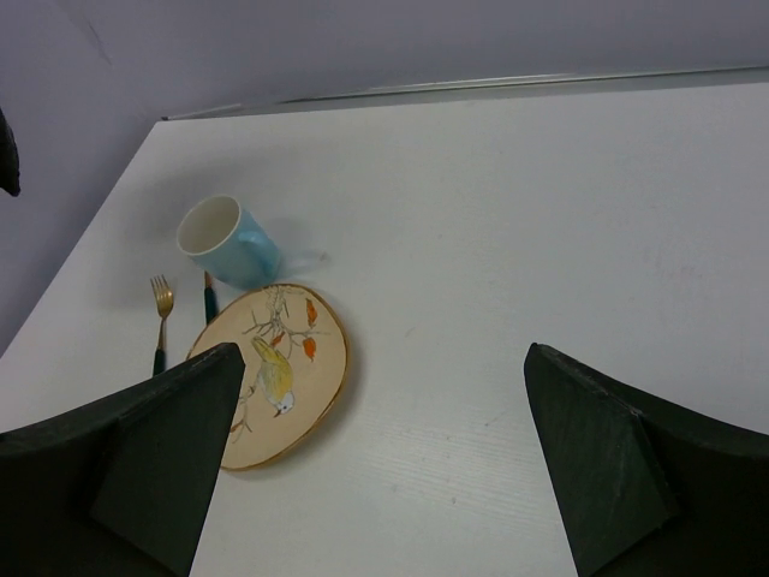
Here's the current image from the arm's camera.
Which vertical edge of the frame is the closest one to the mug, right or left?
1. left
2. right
1.

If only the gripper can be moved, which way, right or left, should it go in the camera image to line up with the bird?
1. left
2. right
1.

